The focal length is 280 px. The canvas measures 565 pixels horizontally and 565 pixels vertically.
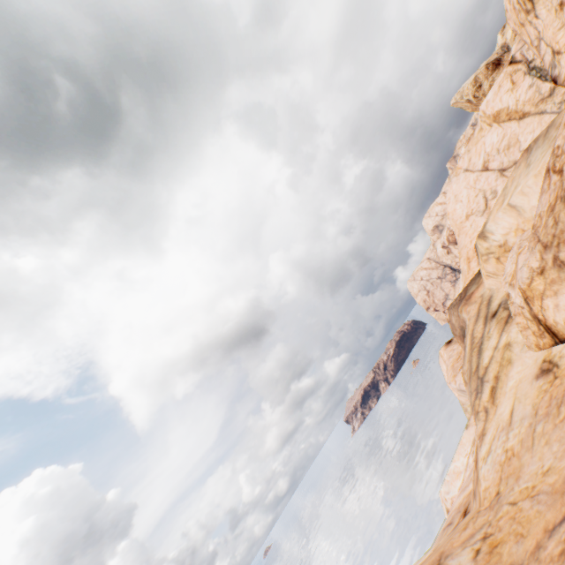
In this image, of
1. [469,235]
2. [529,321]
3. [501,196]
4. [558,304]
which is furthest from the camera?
[469,235]

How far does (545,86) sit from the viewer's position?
48.3ft

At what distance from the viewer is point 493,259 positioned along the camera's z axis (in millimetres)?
10523

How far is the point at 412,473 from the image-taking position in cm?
7425

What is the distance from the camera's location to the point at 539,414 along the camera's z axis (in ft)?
20.0

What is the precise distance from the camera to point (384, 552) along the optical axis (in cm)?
6291

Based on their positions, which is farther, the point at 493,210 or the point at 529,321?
the point at 493,210

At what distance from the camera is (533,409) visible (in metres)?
6.48

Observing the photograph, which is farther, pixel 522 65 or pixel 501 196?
pixel 522 65

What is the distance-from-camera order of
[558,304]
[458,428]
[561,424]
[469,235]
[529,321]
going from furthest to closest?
[458,428], [469,235], [529,321], [558,304], [561,424]

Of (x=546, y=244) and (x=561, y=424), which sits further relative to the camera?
(x=546, y=244)

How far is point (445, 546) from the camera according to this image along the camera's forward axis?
19.9ft

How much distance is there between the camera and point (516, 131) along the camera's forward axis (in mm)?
17281

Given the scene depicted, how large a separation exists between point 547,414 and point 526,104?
18365 millimetres

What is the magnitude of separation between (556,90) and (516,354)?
14713 millimetres

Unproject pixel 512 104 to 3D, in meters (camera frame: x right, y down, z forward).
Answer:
(13.66, -10.57, 16.78)

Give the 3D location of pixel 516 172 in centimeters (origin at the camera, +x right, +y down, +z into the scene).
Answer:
(769, -360, 927)

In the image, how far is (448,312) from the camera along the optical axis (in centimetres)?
1647

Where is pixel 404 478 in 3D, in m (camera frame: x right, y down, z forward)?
(33.43, 53.47, 77.25)

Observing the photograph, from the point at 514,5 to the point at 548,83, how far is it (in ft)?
18.2

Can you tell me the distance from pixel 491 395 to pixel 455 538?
4.89 meters

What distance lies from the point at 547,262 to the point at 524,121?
1537cm

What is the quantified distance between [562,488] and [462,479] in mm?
16758
